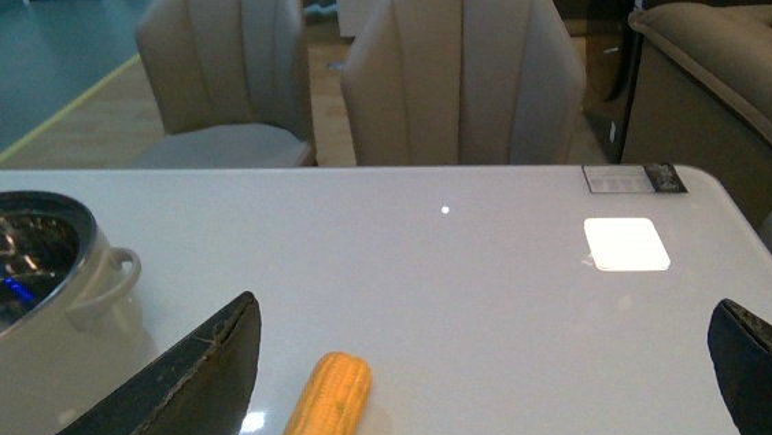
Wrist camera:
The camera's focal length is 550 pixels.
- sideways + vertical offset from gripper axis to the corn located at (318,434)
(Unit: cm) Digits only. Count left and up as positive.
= (+9.7, -28.2)
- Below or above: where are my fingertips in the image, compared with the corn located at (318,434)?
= above
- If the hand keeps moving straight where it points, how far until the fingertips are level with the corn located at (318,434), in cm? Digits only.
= 18.0
